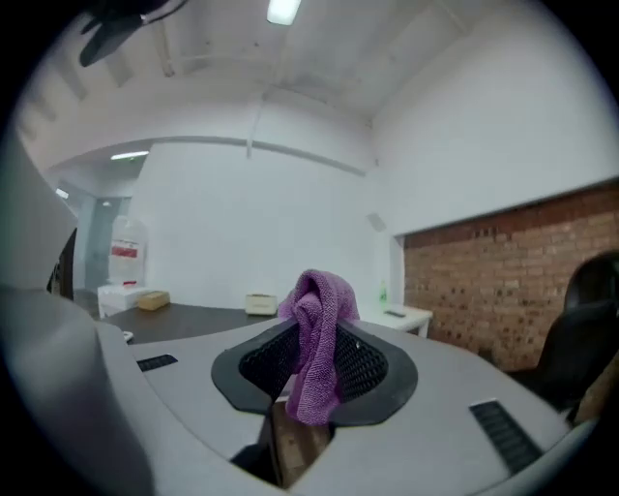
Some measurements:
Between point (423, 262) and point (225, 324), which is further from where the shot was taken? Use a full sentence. Given point (225, 324) and point (423, 262), the farther one from the lens is point (423, 262).
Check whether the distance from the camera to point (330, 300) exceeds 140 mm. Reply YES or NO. NO.
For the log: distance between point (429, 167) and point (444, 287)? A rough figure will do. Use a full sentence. Taking depth into account, point (429, 167) and point (444, 287) are 1020 mm apart.
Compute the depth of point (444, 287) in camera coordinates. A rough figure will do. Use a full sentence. The estimated depth of point (444, 287) from the camera is 930 mm.
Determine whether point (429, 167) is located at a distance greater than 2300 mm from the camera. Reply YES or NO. NO.
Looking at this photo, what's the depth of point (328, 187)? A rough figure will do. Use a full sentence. Point (328, 187) appears at a camera distance of 1300 mm.
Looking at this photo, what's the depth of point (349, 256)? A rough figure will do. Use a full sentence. From where the picture was taken, point (349, 256) is about 1292 mm away.
